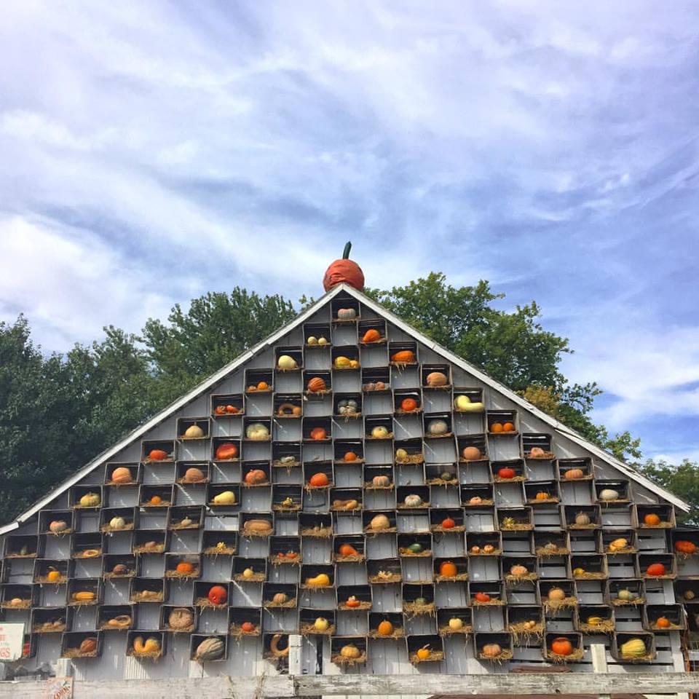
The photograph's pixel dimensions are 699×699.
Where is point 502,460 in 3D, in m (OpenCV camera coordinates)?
(3.85, 2.79, 16.97)

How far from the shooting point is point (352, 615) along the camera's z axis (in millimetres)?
16359

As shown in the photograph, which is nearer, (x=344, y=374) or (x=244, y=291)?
(x=344, y=374)

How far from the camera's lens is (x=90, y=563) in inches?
672

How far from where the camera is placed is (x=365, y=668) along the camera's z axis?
1603 cm

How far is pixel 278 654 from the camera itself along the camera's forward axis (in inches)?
622

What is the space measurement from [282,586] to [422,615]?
3553 millimetres

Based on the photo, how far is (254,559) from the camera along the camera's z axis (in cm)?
1689

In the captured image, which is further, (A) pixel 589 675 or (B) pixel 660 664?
(B) pixel 660 664

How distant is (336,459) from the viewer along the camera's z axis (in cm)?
1783

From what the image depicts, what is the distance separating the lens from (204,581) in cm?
1662

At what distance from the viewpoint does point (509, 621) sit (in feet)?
52.5

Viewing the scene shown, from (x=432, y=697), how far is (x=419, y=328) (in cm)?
2800

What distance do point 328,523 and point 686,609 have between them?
882 centimetres

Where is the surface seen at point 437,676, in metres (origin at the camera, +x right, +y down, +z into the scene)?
(1.18, 4.37, 9.04)

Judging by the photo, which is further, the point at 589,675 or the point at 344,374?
the point at 344,374

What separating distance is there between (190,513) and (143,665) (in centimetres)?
366

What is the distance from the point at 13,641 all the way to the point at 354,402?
959 cm

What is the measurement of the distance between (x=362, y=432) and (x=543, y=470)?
465 cm

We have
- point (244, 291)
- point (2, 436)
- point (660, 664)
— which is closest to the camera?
point (660, 664)

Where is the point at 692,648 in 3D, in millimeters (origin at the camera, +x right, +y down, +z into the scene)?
(7903, 6895, 15586)

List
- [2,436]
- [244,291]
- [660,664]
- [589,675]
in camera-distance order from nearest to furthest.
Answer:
[589,675] < [660,664] < [2,436] < [244,291]

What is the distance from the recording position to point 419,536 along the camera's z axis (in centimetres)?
1656
